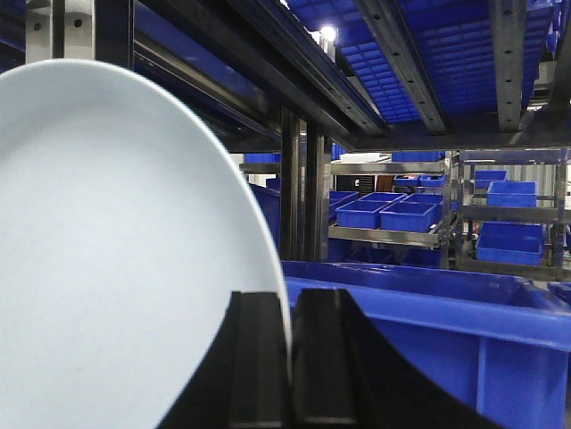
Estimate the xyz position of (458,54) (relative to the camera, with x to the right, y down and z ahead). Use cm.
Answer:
(27.2, -22.9, 70.1)

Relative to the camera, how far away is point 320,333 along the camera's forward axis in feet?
0.31

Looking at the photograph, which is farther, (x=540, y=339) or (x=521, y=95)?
(x=521, y=95)

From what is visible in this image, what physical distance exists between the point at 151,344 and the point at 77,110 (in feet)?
0.27

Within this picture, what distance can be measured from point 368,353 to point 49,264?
12.4cm

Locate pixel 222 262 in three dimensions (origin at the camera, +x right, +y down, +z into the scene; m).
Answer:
(-0.020, 0.020, 0.139)

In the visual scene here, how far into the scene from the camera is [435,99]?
849 mm

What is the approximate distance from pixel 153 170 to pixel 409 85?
693 mm

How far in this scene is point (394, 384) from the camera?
2.90 inches

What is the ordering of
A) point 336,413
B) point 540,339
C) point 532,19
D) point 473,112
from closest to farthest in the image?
1. point 336,413
2. point 540,339
3. point 532,19
4. point 473,112

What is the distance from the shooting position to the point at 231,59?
2.008ft

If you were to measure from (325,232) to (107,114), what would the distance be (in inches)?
35.65

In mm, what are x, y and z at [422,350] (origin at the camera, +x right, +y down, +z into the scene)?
(75, 82, 242)

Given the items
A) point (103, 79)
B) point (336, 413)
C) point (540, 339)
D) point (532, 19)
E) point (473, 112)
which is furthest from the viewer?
point (473, 112)

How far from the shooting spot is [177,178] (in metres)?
0.14

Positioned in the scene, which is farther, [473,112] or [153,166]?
[473,112]

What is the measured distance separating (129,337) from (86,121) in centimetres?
7.4

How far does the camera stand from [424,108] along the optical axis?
87.3cm

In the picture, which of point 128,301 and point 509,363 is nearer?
point 128,301

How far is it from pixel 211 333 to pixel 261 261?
0.03 m

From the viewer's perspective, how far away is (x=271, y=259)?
0.415 feet

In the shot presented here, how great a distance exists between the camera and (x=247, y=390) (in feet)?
0.25

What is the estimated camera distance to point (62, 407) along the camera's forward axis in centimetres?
15.2
